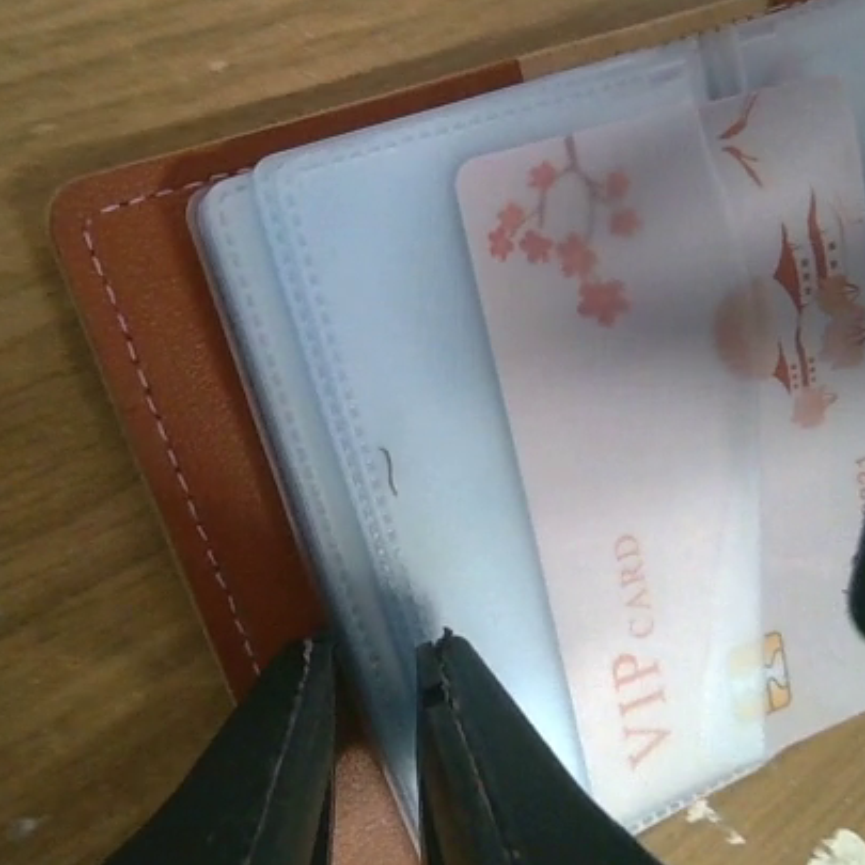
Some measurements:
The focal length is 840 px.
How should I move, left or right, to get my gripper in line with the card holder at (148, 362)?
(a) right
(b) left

b

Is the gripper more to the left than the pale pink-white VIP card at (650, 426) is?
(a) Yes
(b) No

a

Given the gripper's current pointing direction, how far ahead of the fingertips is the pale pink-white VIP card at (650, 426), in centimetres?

1.9 centimetres

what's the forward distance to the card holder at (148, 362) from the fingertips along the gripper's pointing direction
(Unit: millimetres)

10 millimetres

